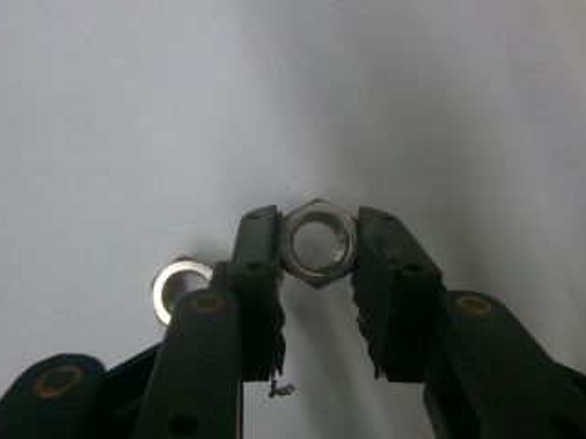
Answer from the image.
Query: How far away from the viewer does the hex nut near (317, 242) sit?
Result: Around 11.4 cm
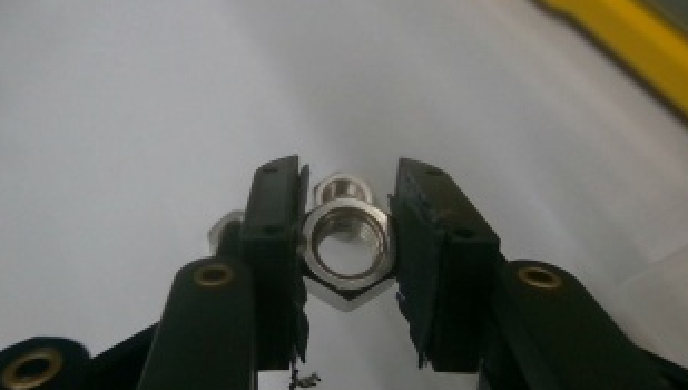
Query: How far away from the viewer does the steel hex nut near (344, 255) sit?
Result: Around 17.5 cm
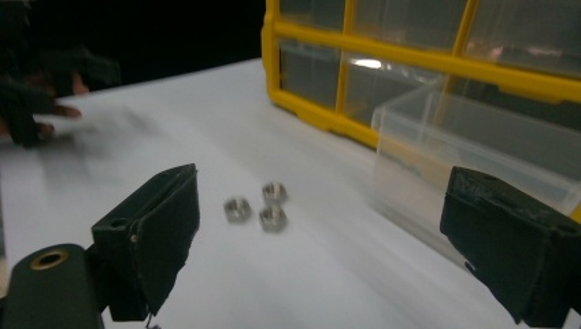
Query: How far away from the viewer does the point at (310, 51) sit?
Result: Around 36.2 cm
